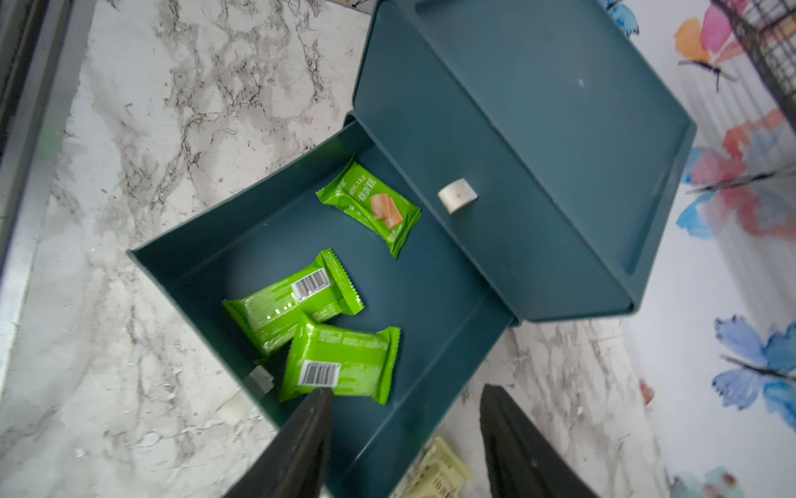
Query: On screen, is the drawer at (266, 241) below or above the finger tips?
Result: above
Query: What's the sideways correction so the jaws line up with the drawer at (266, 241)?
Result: left by 10.6 cm
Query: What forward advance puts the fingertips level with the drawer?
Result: 13.4 cm
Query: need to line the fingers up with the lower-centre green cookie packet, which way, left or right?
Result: left
